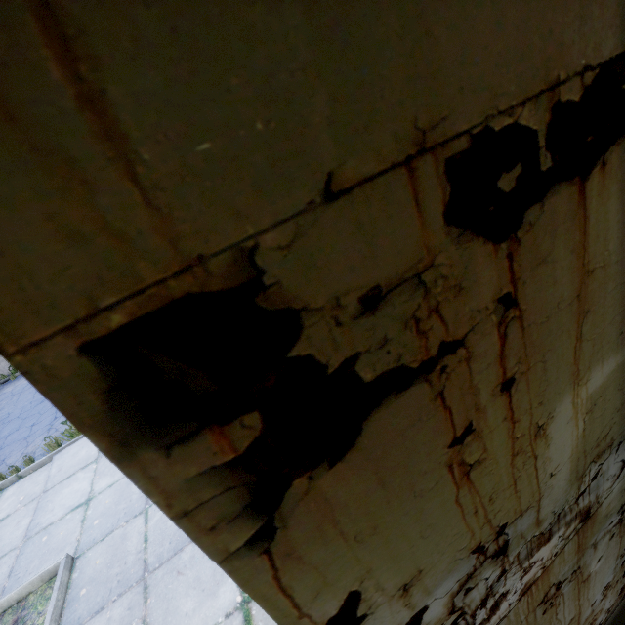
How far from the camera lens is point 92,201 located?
1.05 feet

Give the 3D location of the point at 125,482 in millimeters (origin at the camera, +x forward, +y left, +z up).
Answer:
(5074, 3037, -2767)

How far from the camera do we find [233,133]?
14.2 inches

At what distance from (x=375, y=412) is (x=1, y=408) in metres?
14.8

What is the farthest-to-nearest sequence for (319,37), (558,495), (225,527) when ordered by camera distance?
(558,495) > (225,527) > (319,37)

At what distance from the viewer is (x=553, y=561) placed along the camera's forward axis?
49.1 inches

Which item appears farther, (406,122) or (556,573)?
(556,573)

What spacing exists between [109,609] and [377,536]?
15.0 ft

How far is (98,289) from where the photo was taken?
341 millimetres

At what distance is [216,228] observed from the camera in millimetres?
378

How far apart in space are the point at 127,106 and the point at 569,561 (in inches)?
82.3

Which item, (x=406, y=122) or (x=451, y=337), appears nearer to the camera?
(x=406, y=122)

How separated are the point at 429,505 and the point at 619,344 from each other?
2.72 feet

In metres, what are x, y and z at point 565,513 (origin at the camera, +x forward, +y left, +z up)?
(1.17, -0.95, -0.75)

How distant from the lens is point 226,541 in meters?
0.50

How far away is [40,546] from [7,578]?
425 millimetres

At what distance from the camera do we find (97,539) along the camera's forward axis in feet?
14.1

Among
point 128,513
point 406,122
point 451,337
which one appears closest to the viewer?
point 406,122

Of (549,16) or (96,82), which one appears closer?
(96,82)

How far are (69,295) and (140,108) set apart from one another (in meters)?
0.21

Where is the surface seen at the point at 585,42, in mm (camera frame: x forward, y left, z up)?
(580, -506, 501)

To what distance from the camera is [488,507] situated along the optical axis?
2.89ft

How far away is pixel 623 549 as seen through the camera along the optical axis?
173cm
